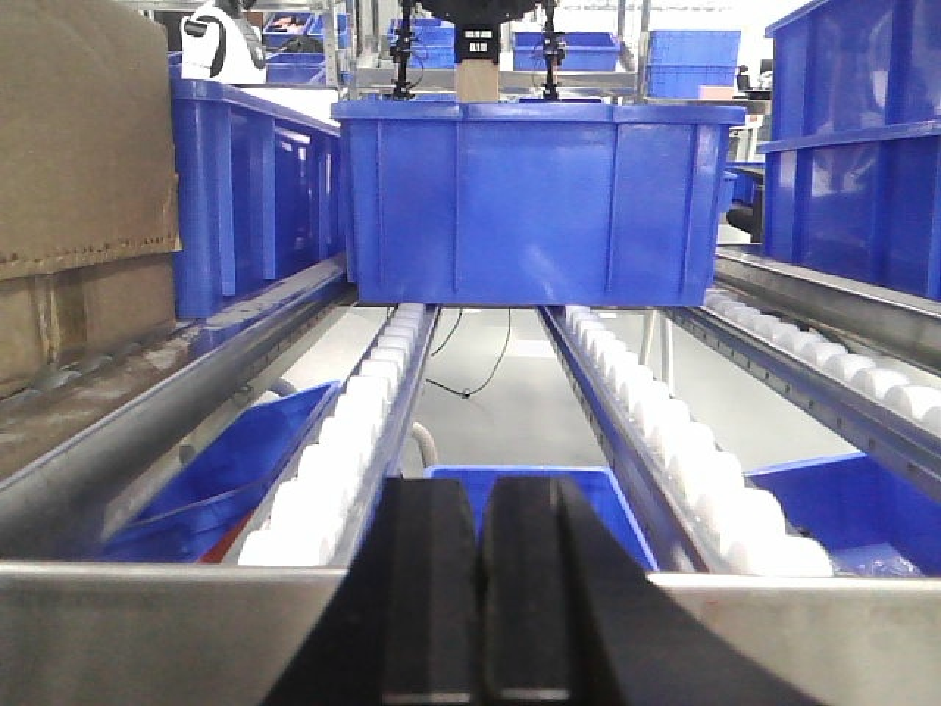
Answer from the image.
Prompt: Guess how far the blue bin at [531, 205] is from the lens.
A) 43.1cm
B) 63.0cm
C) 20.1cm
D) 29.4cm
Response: B)

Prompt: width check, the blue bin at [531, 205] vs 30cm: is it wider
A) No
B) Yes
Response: A)

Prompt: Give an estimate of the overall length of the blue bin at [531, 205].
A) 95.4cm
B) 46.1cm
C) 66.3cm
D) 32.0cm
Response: D)

